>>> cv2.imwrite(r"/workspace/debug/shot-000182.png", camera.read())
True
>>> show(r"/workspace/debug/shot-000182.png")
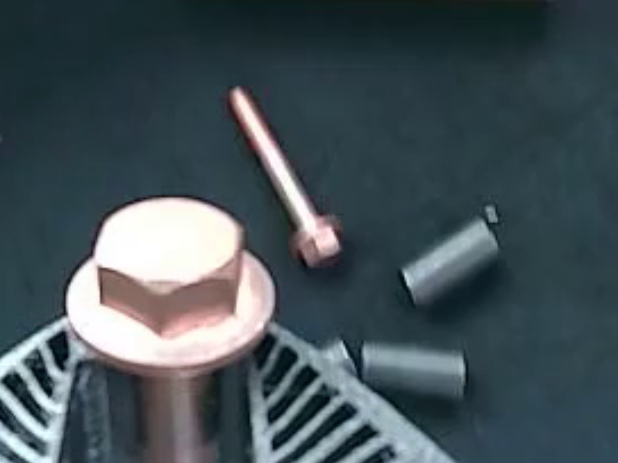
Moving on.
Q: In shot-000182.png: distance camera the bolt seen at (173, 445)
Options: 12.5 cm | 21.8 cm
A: 12.5 cm
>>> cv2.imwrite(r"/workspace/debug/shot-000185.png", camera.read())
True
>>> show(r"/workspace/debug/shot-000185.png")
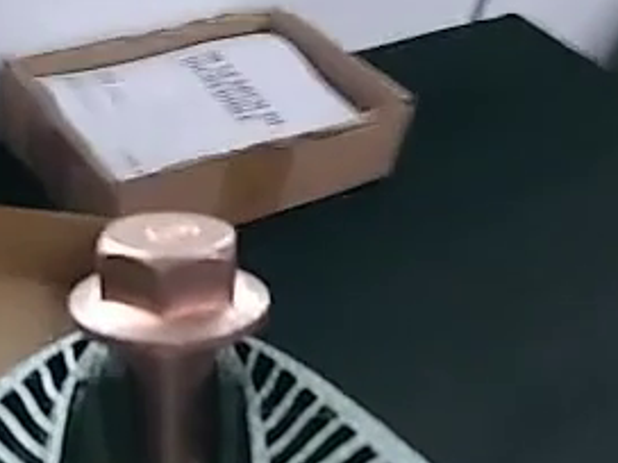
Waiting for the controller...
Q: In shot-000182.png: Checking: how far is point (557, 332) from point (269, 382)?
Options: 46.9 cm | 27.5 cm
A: 27.5 cm
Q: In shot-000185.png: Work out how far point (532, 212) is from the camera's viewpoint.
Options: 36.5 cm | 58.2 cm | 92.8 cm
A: 58.2 cm
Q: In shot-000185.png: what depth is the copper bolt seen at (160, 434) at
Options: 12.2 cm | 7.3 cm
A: 12.2 cm
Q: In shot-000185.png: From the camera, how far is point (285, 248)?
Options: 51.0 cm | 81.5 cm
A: 51.0 cm
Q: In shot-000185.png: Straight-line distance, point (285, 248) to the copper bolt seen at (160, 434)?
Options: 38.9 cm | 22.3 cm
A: 38.9 cm
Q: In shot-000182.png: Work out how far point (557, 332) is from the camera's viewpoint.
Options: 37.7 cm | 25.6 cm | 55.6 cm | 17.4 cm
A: 37.7 cm
